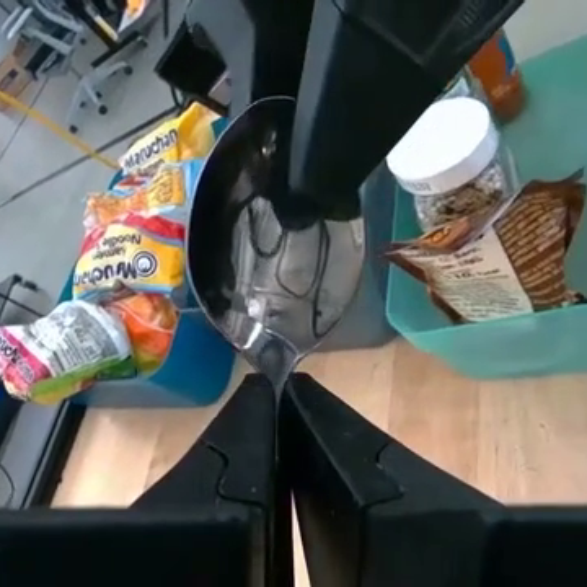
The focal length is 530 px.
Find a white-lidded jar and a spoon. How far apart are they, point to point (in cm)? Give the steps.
White-lidded jar: pixel (452, 165), depth ≈ 21.2 cm
Spoon: pixel (274, 258), depth ≈ 11.2 cm
Offset across the image ≈ 9.3 cm
Depth offset = 21.2 − 11.2 = 10.0 cm
Total distance = √(offset across the image² + depth offset²) = √(9.3² + 10.0²) = 13.7 cm
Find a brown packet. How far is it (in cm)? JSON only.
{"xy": [488, 260], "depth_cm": 19.5}
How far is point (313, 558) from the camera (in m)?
0.080
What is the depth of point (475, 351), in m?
0.236
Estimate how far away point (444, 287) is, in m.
0.219
